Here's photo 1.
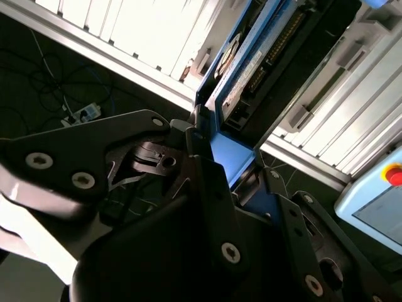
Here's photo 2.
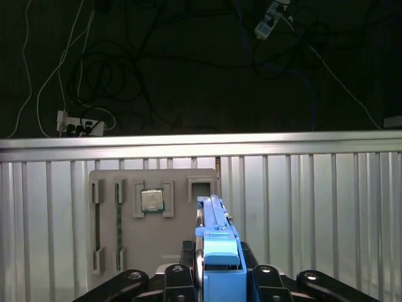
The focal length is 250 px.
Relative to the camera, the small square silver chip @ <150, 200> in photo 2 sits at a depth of 39 centimetres.
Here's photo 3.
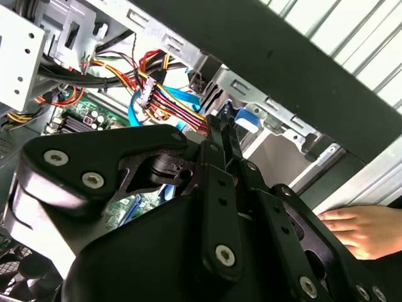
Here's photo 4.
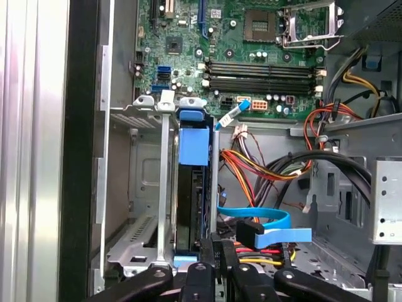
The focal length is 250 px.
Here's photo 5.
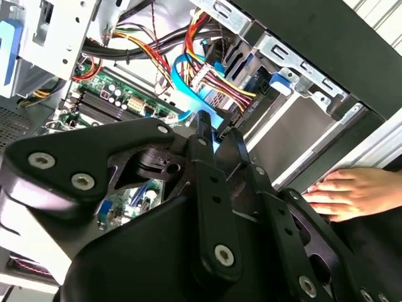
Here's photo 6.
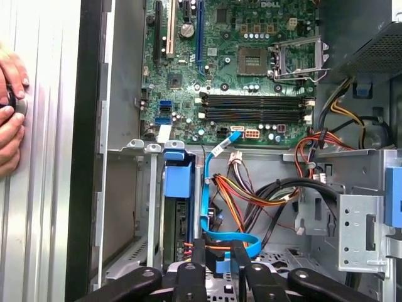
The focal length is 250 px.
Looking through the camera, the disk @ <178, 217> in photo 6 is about 22 centimetres away.
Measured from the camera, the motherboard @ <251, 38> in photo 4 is 32 centimetres away.
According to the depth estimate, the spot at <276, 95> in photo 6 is 35 centimetres from the camera.
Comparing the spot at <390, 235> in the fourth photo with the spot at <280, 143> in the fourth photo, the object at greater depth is the spot at <280, 143> in the fourth photo.
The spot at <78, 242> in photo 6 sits 20 centimetres from the camera.
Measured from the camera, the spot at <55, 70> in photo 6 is 39 centimetres away.
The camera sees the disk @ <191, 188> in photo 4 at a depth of 19 centimetres.
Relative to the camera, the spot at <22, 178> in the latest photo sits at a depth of 39 centimetres.
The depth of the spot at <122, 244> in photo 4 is 21 centimetres.
